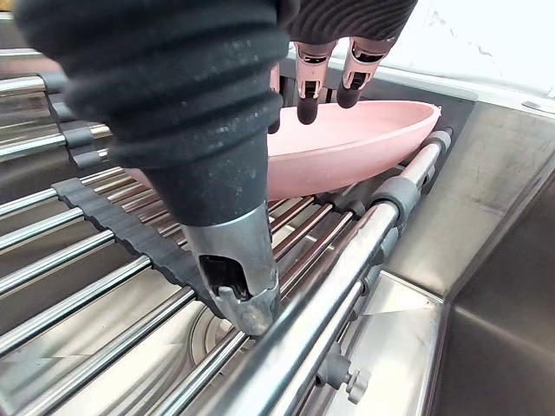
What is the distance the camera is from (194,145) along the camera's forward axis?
4.2 cm

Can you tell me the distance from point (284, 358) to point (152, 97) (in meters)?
0.066

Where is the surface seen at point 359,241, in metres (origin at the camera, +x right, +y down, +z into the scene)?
(0.040, 0.010, 0.120)

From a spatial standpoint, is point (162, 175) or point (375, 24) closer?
point (162, 175)

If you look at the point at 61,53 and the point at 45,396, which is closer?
the point at 61,53

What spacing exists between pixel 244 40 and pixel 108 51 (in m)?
0.020

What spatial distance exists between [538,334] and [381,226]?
0.573 feet

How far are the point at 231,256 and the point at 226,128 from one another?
3.0 cm

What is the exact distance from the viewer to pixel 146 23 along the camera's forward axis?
36 millimetres

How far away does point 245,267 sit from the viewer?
0.209 feet

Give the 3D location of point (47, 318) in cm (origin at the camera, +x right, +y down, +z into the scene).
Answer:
(-10.3, 4.6, 12.0)

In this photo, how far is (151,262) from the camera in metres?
0.133

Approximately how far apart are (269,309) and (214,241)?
0.030 metres

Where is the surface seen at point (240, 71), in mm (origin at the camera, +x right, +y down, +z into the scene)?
(-5, -23, 41)

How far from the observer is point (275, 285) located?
72 millimetres

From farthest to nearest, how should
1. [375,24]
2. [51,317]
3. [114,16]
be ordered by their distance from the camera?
[51,317], [375,24], [114,16]

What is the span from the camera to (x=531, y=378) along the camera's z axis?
6.86 inches

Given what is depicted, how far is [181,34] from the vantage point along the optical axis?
37 mm

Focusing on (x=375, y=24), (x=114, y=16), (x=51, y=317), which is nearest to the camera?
(x=114, y=16)

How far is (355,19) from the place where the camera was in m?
0.081

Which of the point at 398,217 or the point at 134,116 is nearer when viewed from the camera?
the point at 134,116

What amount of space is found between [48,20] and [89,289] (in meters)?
0.131

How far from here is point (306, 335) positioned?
0.073m
